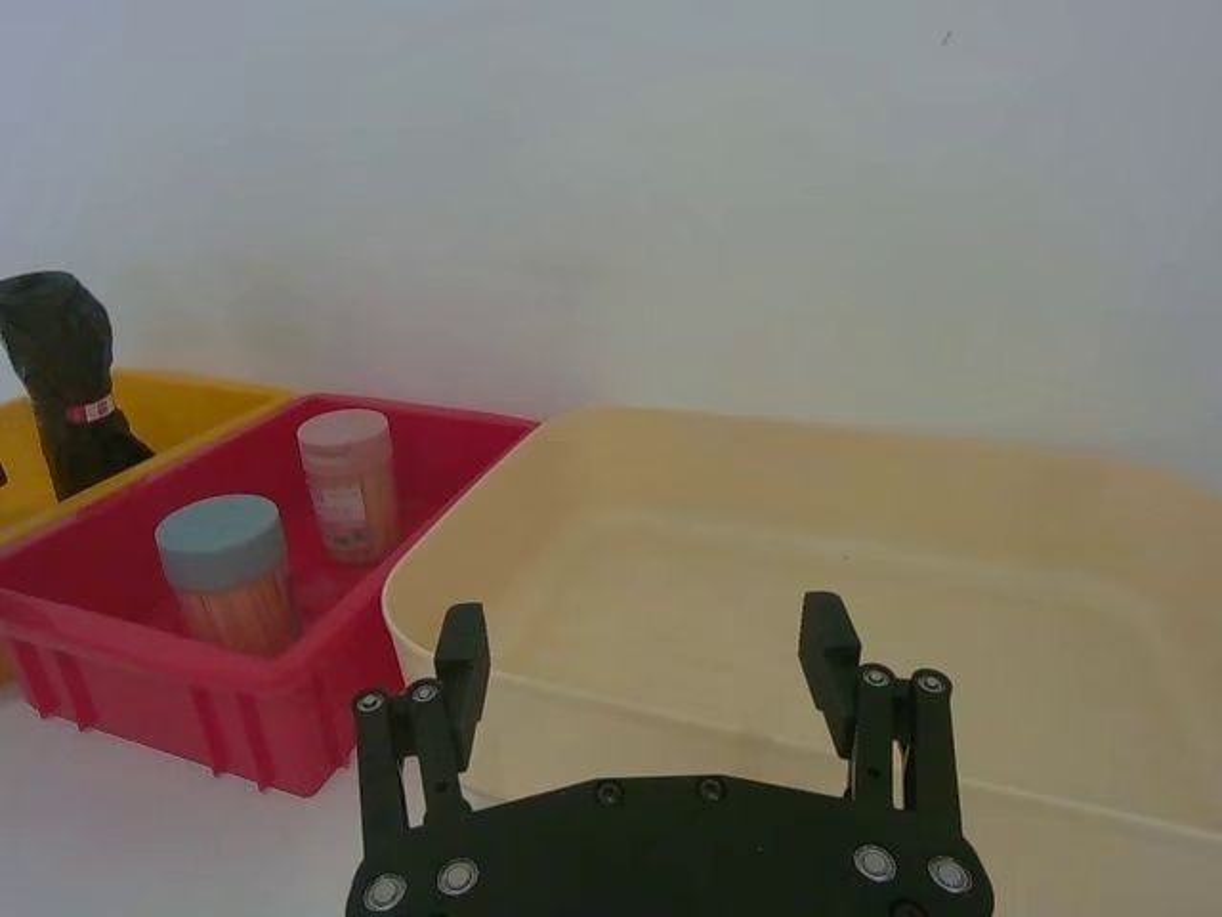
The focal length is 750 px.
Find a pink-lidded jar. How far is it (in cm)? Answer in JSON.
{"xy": [346, 444], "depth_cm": 40.9}
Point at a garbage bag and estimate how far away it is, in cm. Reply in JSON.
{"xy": [52, 325], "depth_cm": 39.9}
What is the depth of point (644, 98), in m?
0.391
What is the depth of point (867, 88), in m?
0.354
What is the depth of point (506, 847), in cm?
10.6
